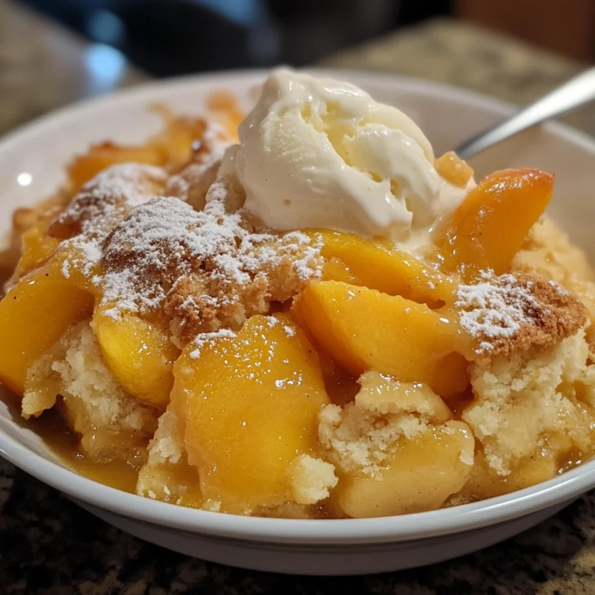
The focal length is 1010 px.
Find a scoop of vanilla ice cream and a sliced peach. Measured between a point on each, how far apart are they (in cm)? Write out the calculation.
Scoop of vanilla ice cream: pixel (337, 162), depth ≈ 27.4 cm
Sliced peach: pixel (250, 411), depth ≈ 24.9 cm
Difference in the image plane ≈ 6.9 cm
Depth difference = 27.4 - 24.9 = 2.5 cm
Total distance = sqrt(difference in the image plane^2 + depth difference^2) = sqrt(6.9^2 + 2.5^2) = 7.3 cm
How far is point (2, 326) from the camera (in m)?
0.273
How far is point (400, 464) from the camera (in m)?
0.247
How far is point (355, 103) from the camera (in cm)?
28.6
